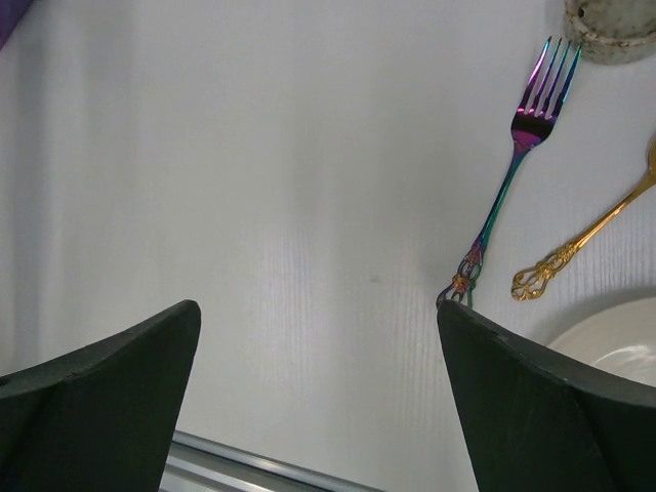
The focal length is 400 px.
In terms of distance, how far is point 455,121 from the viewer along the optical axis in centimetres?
29.5

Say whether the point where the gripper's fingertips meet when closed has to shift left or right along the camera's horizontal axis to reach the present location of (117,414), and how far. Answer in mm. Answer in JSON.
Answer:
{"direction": "left", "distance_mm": 44}

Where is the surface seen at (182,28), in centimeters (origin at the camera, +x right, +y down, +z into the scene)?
(-14.6, -22.4, 40.2)

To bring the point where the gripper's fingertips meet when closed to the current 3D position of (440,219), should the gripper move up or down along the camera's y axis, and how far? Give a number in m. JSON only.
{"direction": "up", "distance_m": 0.042}

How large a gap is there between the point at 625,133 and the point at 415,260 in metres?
0.157

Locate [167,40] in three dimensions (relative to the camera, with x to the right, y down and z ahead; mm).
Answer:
(-165, -216, 410)

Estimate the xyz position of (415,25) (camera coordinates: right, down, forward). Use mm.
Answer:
(67, -172, 305)

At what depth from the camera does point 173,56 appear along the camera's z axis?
40.7 centimetres

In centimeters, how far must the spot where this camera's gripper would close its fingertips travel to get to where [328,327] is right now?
19.6

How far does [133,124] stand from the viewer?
43.1 cm

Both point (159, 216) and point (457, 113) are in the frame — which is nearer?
point (457, 113)

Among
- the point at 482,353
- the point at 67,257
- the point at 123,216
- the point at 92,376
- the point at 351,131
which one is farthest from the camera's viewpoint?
the point at 67,257

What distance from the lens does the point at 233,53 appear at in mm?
375

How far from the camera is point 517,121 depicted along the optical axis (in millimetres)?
275

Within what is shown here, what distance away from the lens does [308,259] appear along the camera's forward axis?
34.6 centimetres

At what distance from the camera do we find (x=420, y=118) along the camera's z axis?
0.305 m

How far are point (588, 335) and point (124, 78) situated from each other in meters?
0.494

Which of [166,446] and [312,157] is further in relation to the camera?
[312,157]

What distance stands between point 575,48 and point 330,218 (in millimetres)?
205

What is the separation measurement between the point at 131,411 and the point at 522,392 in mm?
91

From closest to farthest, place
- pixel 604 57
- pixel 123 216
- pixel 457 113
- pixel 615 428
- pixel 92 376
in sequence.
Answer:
1. pixel 615 428
2. pixel 92 376
3. pixel 604 57
4. pixel 457 113
5. pixel 123 216

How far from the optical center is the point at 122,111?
1.441 ft

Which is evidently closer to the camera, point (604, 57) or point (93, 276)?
point (604, 57)

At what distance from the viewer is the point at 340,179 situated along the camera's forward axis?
1.086ft

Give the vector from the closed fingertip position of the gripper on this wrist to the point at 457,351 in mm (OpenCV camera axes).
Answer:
(46, 13, -19)

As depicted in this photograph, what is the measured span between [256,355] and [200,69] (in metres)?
0.282

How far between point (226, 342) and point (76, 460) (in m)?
0.319
